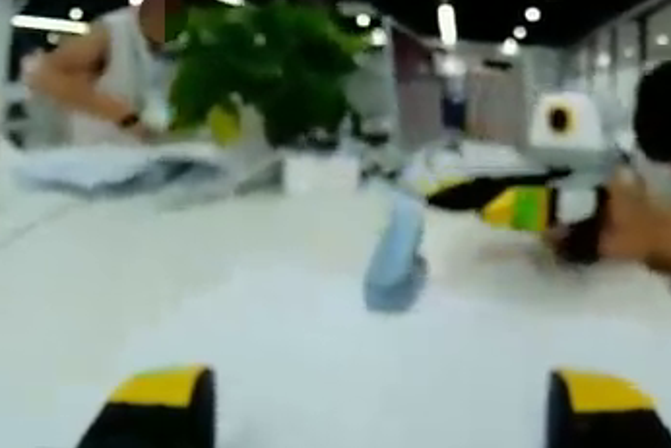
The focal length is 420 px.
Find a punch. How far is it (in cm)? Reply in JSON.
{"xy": [396, 251], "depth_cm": 22.7}
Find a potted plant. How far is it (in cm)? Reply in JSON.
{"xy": [272, 61], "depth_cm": 47.5}
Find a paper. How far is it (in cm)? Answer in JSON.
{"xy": [359, 421], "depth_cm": 14.3}
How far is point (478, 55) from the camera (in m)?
6.34
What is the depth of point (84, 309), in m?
0.18
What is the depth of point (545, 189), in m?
0.27
